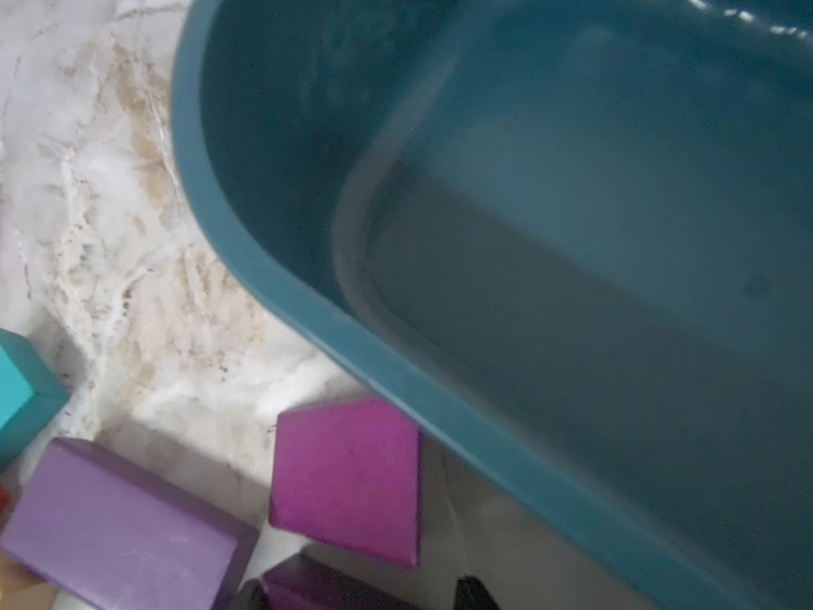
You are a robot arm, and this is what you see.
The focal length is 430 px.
Q1. Suppose a camera move to centre the teal storage bin at <611, 208> is too small. Which side of centre will the teal storage bin at <611, 208> still be on, right or left?
A1. right

Q2. Would the teal storage bin at <611, 208> mostly fit inside a crop of the image's left half?
A2. no

